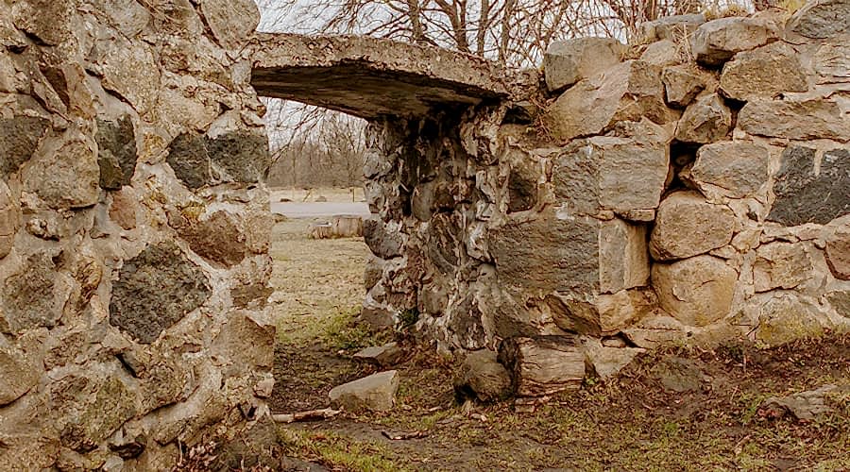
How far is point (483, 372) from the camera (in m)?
3.65
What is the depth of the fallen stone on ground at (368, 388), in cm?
384.4
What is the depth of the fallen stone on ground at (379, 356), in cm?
474.2
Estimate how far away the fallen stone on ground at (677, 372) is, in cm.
352.1
